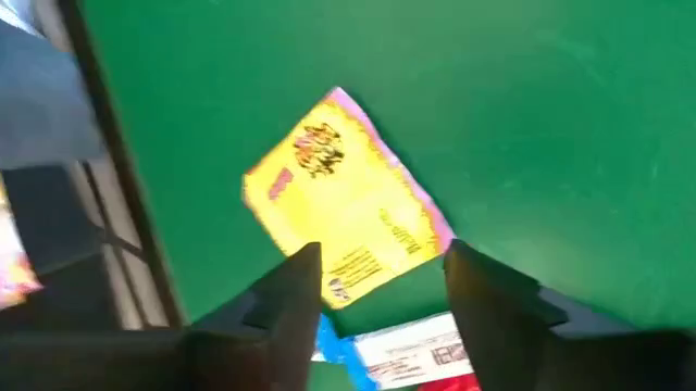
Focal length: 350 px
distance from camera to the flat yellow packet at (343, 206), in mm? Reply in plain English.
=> It's 161 mm away.
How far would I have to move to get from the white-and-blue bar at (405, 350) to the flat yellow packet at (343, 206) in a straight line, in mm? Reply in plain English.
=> I'd say 72 mm.
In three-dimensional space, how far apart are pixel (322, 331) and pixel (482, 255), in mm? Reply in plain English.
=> About 115 mm apart.
